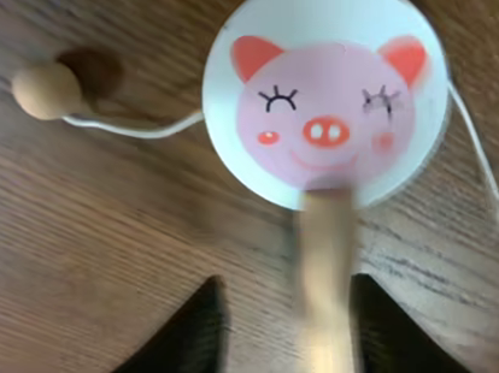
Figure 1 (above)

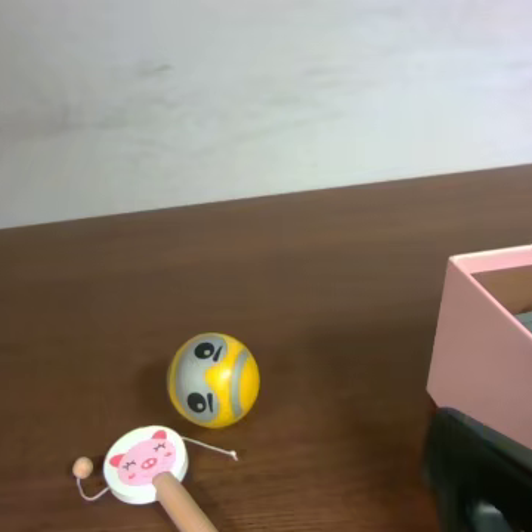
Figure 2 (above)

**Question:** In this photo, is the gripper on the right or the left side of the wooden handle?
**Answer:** right

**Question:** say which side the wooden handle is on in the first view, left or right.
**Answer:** right

